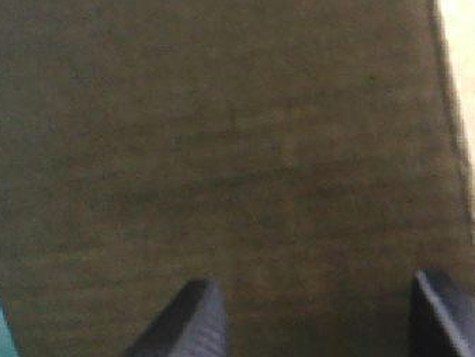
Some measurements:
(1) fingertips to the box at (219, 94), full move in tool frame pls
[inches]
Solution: left by 0.7 inches; up by 1.5 inches; forward by 0.4 inches
